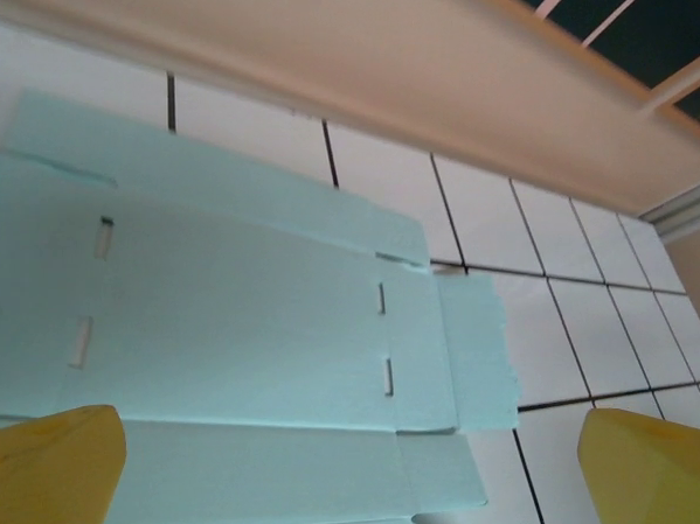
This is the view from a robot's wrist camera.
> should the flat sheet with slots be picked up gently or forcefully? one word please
gently
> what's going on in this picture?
a flattened light blue piece of cardboard with slots and flaps lies on a white tiled surface beside a pale wall, with yellow gripper fingers at the bottom corners.
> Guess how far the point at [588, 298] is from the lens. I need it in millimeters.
409
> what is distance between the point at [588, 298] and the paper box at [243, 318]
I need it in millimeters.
325
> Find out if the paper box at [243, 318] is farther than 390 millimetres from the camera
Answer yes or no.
No.
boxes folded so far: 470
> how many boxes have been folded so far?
470 boxes have been folded so far.
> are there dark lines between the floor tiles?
yes, dark grout lines
